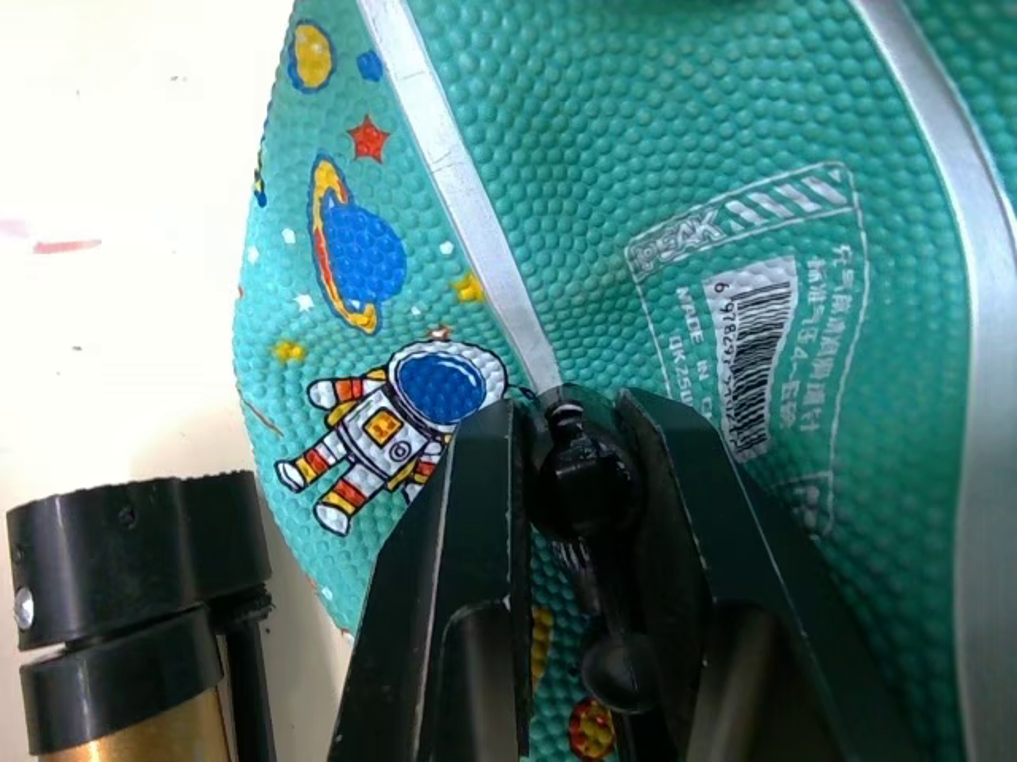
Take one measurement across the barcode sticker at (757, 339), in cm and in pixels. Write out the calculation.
Physical size: about 2.4 cm
Endpoints: (748, 270), (770, 439)
Apparent size = sqrt((770 - 748)^2 + (439 - 270)^2) = 170 px
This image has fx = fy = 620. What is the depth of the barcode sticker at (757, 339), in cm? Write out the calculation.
Depth = focal length * physical size / apparent size = 620 * 2.4 / 170 = 8.8 cm
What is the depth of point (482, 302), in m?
0.097
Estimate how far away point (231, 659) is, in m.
0.125
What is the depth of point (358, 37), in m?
0.083
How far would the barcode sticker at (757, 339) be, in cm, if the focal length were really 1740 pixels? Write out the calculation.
Depth = focal length * physical size / apparent size = 1740 * 2.4 / 170 = 24.6 cm
